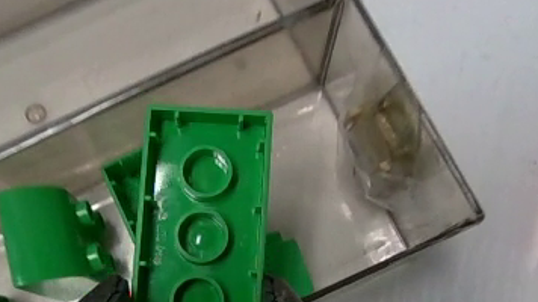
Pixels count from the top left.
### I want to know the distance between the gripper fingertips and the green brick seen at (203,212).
around 2.0 centimetres

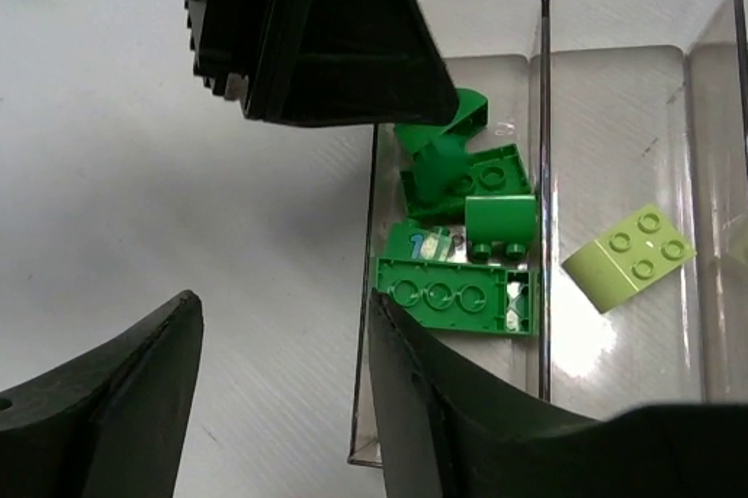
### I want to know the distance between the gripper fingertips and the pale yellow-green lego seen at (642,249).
around 20.3 centimetres

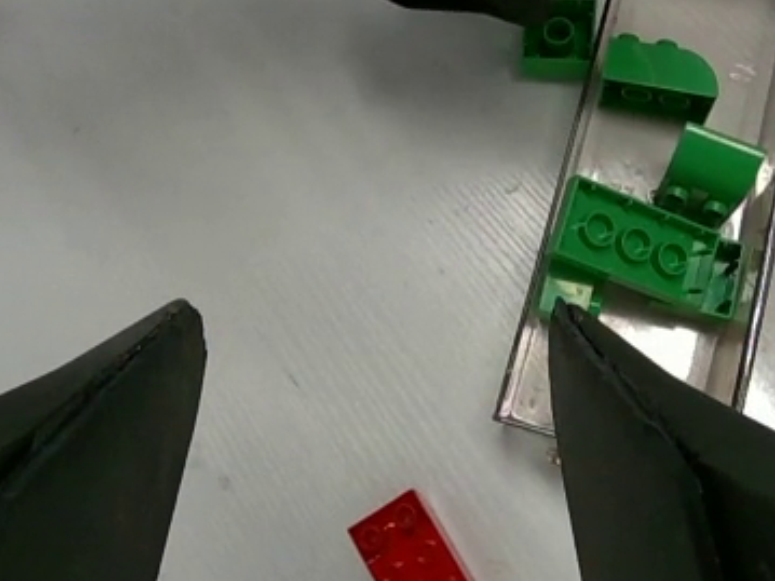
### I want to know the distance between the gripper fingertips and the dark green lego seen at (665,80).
around 23.9 centimetres

